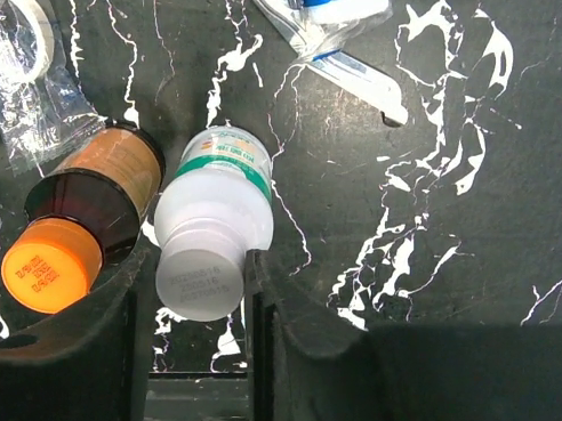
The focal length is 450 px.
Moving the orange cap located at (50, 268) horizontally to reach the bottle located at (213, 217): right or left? Right.
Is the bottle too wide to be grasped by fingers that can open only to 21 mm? Yes.
